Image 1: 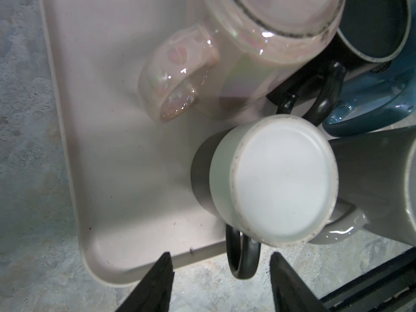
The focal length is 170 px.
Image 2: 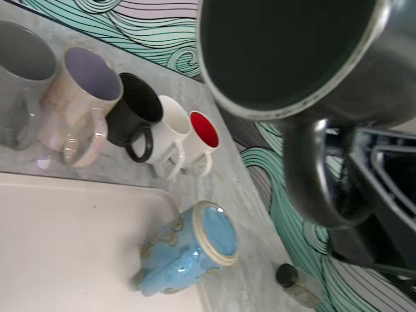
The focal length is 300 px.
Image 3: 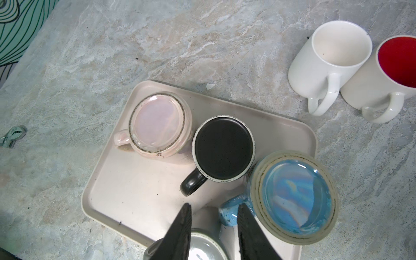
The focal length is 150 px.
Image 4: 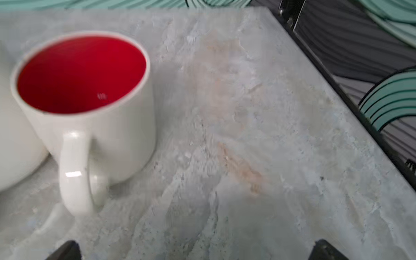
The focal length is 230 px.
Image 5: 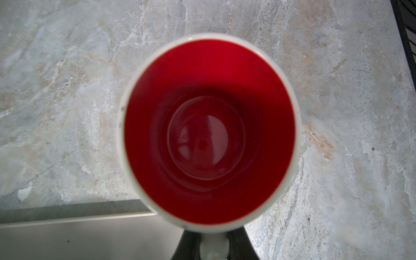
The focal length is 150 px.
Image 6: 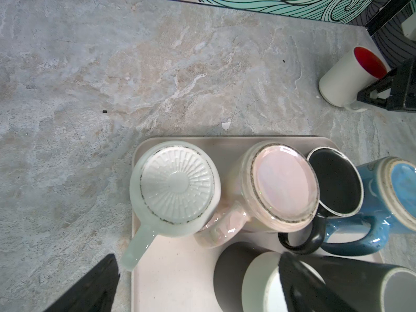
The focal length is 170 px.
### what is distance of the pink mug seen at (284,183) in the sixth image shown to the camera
It's roughly 7.0 inches from the lens.

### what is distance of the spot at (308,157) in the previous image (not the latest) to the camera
It's about 8.0 inches away.

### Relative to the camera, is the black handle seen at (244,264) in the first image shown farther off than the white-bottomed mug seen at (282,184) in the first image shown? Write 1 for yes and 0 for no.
1

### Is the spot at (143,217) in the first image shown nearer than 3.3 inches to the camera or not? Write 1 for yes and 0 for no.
0

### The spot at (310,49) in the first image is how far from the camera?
Somewhere near 3.5 inches.

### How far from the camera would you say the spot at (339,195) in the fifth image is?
Estimated at 7.8 inches.

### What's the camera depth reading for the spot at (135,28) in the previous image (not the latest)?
It's 8.7 inches away.

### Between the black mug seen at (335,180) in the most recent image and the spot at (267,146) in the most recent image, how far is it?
About 4.1 inches.

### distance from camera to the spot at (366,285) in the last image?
It's 6.7 inches away.

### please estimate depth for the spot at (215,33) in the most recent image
Roughly 16.5 inches from the viewpoint.

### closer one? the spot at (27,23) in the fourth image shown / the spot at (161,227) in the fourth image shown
The spot at (161,227) in the fourth image shown is in front.

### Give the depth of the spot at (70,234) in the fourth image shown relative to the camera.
Its depth is about 6.2 inches.

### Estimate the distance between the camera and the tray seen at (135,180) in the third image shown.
About 10.9 inches from the camera.

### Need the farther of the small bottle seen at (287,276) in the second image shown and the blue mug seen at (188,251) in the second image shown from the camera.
The small bottle is more distant.

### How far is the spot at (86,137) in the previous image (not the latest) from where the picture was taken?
The camera is 7.9 inches from the spot at (86,137) in the previous image (not the latest).

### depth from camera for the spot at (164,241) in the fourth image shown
Roughly 6.6 inches.

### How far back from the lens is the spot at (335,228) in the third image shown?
About 9.1 inches.

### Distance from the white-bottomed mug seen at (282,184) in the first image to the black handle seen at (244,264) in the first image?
2.8 inches

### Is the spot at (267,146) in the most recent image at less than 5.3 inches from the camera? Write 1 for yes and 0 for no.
0

